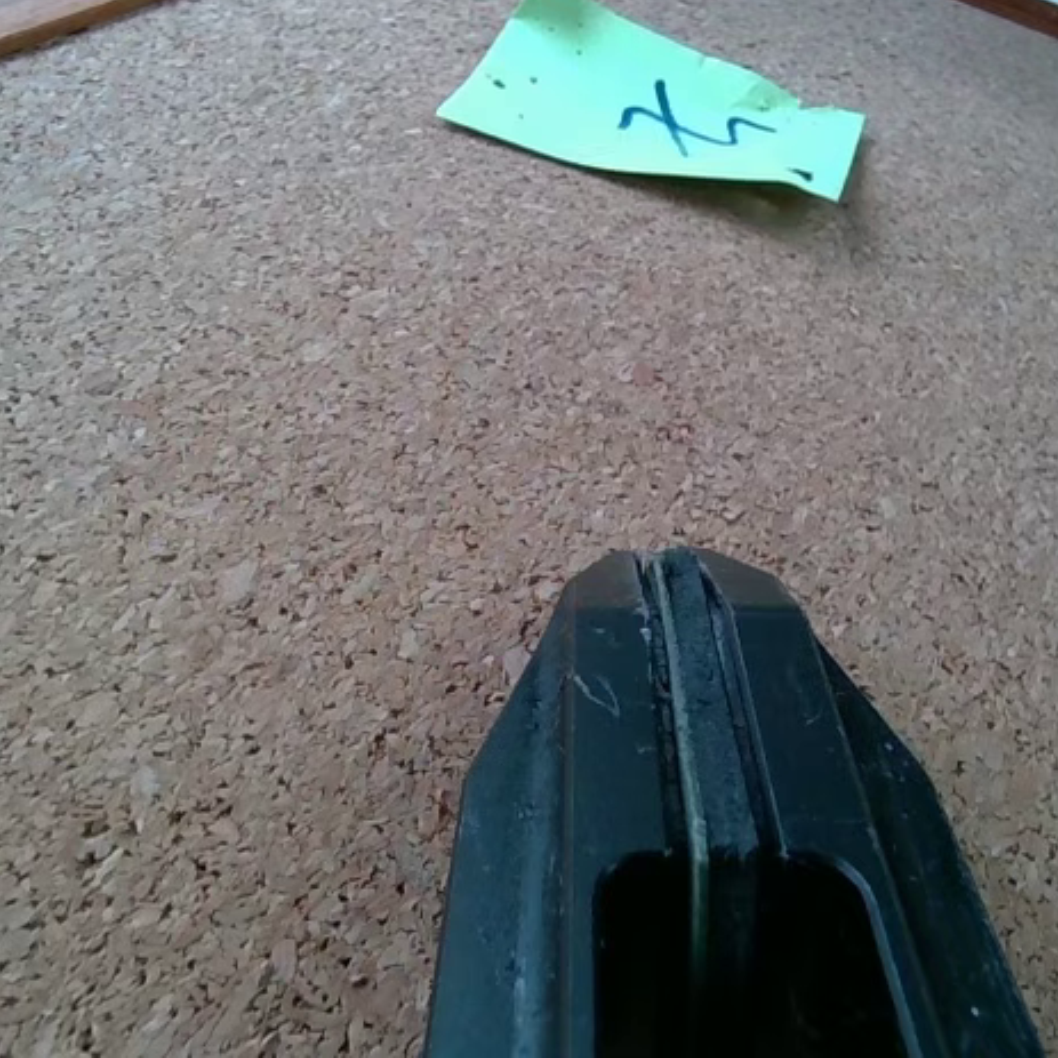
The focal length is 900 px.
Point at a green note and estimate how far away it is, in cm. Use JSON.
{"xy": [574, 85], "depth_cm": 18.0}
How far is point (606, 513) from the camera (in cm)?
11.5
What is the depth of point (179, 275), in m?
0.13
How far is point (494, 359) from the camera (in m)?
0.13
